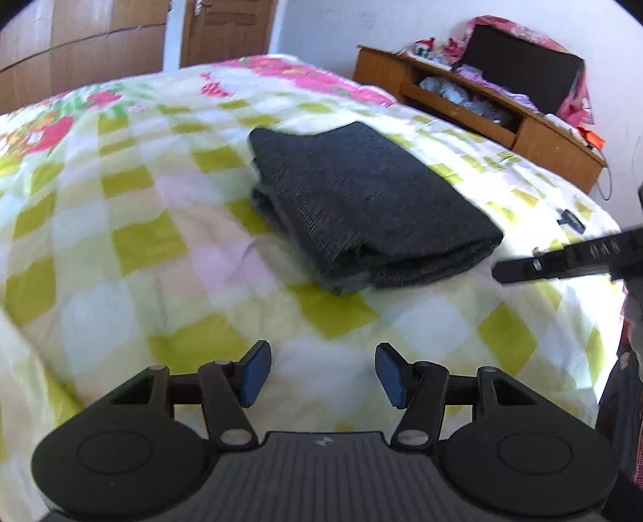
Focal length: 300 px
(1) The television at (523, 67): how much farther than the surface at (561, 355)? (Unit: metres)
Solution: Compared with the surface at (561, 355), the television at (523, 67) is farther from the lens by 0.792 metres.
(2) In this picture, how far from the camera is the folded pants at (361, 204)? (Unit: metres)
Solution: The folded pants at (361, 204) are at a depth of 0.245 metres.
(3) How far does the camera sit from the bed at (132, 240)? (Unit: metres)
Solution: The scene depth at the bed at (132, 240) is 0.202 metres.
